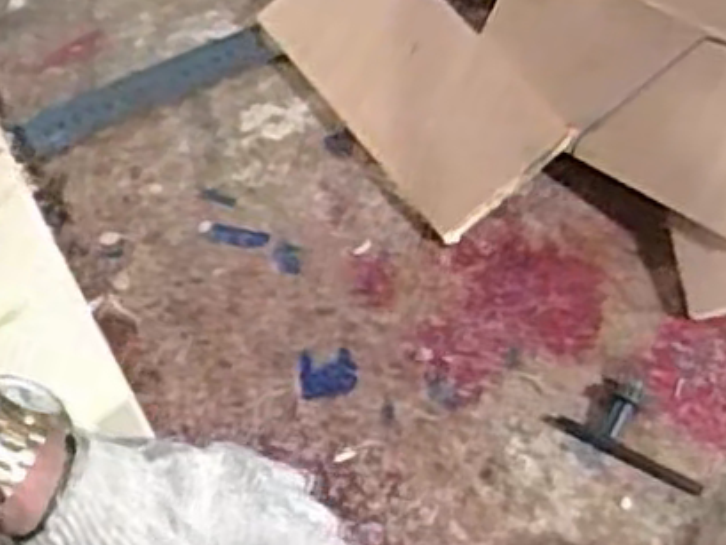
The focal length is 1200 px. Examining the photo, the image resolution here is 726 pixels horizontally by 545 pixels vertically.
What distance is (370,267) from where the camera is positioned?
632 millimetres

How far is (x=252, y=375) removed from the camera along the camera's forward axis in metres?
0.607

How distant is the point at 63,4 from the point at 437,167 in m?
0.271

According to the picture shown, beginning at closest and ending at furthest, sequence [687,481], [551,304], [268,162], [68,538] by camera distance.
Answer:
[68,538]
[687,481]
[551,304]
[268,162]

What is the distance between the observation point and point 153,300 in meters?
0.633

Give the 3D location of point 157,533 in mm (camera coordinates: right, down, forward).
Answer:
(-79, 100, 463)

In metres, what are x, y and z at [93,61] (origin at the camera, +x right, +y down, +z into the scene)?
(-0.159, -0.124, 0.725)

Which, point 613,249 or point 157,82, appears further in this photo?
point 157,82

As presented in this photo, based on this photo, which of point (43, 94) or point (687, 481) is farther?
point (43, 94)

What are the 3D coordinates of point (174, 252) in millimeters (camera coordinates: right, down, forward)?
(-100, -10, 650)

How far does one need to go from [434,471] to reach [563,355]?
0.289ft

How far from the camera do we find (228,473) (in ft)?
1.610

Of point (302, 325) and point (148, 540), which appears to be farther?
point (302, 325)

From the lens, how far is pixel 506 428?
57.5 centimetres

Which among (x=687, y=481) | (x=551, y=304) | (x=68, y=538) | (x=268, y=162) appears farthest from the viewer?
(x=268, y=162)

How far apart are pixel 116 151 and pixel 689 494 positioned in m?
0.363

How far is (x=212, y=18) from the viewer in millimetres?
727

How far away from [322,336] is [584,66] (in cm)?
20.2

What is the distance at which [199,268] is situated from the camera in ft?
2.107

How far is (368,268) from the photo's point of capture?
2.069ft

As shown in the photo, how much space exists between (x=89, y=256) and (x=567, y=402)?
265mm

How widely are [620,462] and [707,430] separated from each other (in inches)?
1.80

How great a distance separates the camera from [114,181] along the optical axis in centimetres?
67.9
